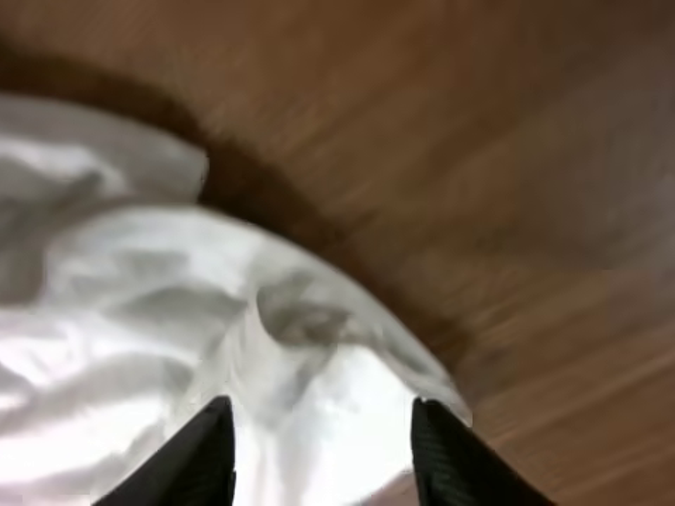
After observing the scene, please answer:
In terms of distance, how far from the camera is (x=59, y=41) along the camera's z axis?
0.13 m

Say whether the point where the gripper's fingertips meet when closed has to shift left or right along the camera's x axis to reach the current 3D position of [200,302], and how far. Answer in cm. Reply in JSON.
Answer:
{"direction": "left", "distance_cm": 4.4}

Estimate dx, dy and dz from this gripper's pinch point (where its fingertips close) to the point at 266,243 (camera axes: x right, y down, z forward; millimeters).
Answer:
(-20, -37, 40)

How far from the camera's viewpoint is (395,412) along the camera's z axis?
0.15m

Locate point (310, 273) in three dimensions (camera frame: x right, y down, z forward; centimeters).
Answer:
(-0.8, 0.6, 14.0)

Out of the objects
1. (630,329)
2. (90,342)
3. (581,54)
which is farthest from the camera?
(90,342)

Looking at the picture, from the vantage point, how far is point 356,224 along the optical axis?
13.8 cm

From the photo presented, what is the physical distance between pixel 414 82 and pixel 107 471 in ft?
0.62

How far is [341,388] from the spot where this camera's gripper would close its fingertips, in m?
0.05

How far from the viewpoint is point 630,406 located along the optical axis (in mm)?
149

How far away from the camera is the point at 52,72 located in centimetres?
13.3

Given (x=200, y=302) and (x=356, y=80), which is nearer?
(x=356, y=80)

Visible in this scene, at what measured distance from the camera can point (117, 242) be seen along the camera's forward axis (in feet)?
0.42

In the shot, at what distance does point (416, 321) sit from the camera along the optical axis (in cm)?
14.7

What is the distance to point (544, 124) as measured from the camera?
122mm

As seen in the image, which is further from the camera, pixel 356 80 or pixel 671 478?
pixel 671 478

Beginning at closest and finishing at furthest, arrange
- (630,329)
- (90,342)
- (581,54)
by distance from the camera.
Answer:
(581,54) → (630,329) → (90,342)

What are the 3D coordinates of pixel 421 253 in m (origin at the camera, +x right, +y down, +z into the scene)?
(0.025, 0.000, 0.139)

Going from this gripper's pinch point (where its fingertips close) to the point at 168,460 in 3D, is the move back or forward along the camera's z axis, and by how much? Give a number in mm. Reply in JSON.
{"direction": "back", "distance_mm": 29}

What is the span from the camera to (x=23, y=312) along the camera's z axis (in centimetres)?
12.1

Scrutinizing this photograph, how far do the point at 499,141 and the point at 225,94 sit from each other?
78 millimetres

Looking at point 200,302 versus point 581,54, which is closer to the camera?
point 581,54

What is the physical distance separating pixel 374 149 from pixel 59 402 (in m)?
0.16

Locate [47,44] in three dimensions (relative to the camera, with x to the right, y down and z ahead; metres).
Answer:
(-0.084, -0.061, 0.130)

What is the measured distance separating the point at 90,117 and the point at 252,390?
0.313 ft

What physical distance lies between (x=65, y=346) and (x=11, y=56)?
0.10 meters

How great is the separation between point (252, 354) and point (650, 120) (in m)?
0.13
